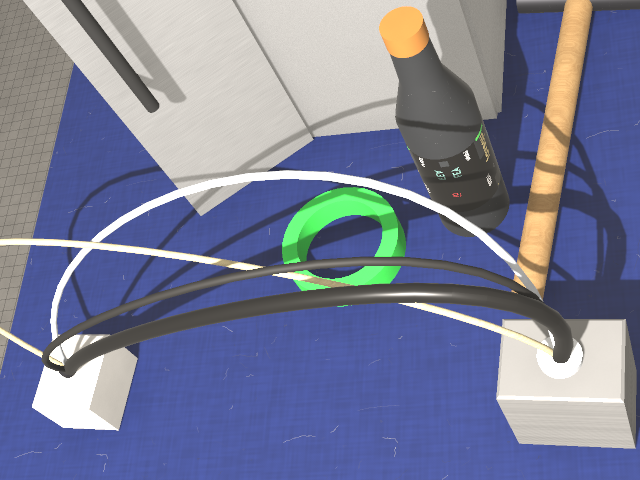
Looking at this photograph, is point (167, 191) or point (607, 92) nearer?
point (607, 92)

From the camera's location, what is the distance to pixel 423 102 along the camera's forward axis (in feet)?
2.348

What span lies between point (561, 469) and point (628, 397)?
85mm

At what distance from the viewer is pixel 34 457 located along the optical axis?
0.882m

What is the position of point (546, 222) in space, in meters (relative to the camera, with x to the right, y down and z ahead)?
(0.178, -0.014, 0.803)

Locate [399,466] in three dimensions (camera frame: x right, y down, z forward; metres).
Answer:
(0.060, 0.170, 0.768)

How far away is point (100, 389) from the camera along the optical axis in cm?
84.1

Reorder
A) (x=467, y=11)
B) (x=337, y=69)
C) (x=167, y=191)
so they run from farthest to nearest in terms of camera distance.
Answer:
1. (x=167, y=191)
2. (x=337, y=69)
3. (x=467, y=11)

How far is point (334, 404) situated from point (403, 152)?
24.1 centimetres

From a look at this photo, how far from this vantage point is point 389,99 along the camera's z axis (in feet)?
2.934

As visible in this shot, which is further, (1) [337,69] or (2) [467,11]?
(1) [337,69]

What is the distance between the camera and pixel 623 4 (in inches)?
35.27

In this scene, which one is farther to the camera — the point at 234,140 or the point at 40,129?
the point at 40,129

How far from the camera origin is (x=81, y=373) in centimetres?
84.4

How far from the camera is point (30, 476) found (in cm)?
87.4

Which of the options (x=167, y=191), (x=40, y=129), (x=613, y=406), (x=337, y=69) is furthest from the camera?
(x=40, y=129)

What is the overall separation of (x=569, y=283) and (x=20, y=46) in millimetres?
1879

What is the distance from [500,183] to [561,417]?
0.699ft

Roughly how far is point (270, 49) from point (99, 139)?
0.278 m

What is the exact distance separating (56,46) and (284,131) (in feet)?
5.105

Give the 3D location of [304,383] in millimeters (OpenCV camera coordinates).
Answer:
(-13, 116, 830)

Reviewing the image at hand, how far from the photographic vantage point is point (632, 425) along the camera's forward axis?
0.696 meters

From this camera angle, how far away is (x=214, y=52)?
32.57 inches
